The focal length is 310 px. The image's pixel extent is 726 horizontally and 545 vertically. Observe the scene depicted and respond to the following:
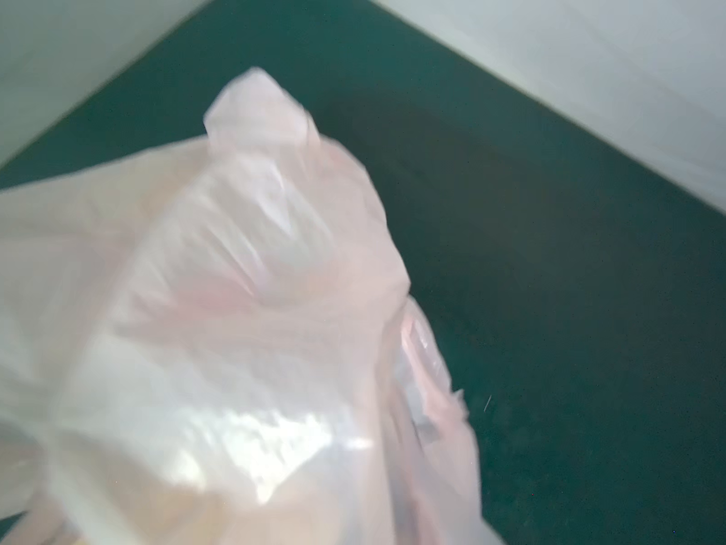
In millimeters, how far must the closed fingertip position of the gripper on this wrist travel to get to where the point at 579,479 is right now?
250

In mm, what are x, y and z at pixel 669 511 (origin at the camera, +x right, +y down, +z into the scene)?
(241, 176, 221)

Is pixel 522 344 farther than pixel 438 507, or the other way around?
pixel 522 344

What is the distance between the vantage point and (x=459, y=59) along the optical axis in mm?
400

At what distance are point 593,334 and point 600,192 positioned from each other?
148 mm

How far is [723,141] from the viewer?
9.53 inches

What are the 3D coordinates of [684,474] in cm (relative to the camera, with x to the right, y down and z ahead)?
(25.9, 15.3, 22.6)

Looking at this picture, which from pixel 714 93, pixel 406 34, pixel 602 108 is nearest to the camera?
pixel 714 93

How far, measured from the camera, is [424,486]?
0.233ft

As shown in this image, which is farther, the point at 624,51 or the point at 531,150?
the point at 531,150

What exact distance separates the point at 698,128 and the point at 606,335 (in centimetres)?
19.9

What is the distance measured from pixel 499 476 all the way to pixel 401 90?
0.421 metres

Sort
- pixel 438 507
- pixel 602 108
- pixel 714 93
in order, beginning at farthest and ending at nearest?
pixel 602 108 → pixel 714 93 → pixel 438 507

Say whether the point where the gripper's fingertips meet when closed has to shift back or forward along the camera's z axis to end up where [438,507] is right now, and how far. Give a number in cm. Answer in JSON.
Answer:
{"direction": "back", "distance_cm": 3.0}

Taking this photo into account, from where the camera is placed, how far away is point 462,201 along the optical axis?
33.4cm

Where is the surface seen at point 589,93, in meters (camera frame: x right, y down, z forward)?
(0.250, -0.185, 0.309)

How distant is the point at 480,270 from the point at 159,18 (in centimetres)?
59.9

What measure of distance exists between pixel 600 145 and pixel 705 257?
14.9cm

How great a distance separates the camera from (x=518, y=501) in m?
0.244

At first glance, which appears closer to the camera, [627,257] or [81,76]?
[627,257]

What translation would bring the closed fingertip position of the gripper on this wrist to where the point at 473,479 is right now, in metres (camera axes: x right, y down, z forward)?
(0.082, 0.110, 0.150)

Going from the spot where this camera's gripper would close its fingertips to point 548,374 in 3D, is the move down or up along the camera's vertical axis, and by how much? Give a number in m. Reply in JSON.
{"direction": "down", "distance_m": 0.038}

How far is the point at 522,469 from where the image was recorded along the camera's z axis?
0.250m

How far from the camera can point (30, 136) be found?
488 millimetres

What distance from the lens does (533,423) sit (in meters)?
0.258

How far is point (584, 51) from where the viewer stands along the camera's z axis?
0.289m

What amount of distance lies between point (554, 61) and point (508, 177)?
0.130 m
